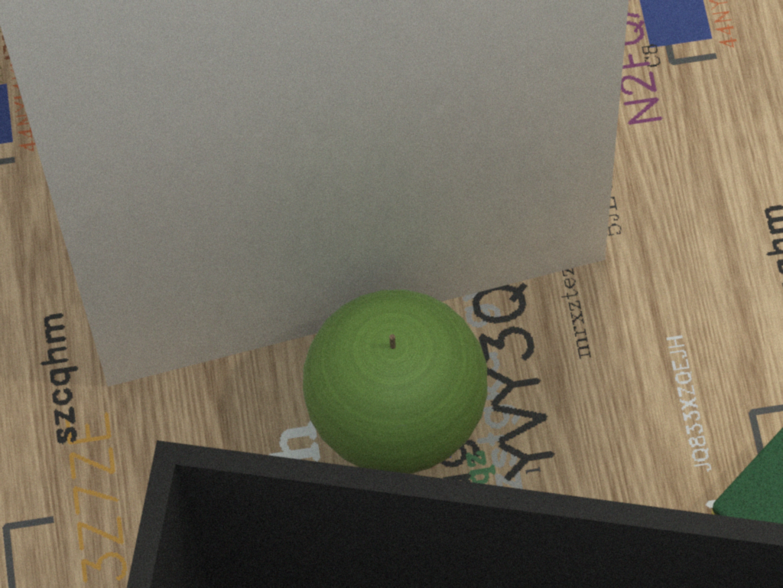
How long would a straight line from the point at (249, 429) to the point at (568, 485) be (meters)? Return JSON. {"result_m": 0.15}
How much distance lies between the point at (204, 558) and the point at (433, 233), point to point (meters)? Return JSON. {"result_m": 0.20}
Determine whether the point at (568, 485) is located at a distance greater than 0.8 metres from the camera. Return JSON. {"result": true}
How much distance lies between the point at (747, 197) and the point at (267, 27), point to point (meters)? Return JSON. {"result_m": 0.35}
